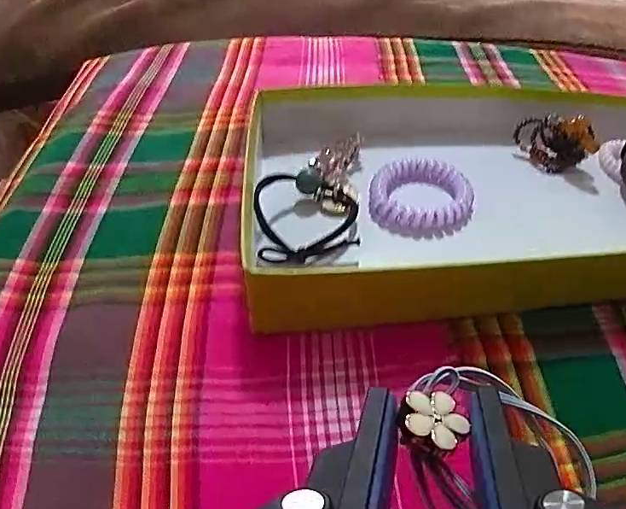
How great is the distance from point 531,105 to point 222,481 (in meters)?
0.28

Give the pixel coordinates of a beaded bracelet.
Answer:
[553, 140]

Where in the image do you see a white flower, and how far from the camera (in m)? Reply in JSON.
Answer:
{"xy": [436, 415], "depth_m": 0.115}

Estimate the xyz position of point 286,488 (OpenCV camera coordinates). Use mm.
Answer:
(-12, 75, 159)

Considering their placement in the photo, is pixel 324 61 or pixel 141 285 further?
pixel 324 61

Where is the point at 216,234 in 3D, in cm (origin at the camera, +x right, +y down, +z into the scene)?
(-4.7, -1.0, 24.9)

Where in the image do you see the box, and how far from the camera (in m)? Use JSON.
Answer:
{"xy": [511, 289], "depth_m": 0.196}

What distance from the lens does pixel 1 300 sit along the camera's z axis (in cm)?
21.8

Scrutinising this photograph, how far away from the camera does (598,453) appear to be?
0.16 meters

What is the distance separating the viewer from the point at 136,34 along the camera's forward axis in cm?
65.9

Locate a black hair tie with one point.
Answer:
(298, 225)

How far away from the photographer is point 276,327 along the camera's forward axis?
0.20 metres

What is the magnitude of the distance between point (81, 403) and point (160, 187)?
0.13m

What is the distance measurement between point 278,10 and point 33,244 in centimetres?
57.4

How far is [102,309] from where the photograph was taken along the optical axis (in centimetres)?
21.6

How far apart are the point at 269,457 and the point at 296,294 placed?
2.28 inches

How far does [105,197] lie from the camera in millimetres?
274

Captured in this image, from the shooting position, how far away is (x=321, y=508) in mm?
78

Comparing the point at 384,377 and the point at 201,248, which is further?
the point at 201,248

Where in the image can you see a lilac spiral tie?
[421, 195]

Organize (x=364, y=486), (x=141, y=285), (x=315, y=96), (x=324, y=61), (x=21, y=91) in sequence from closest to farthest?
(x=364, y=486) < (x=141, y=285) < (x=315, y=96) < (x=324, y=61) < (x=21, y=91)

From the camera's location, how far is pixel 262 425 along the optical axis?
0.18 metres
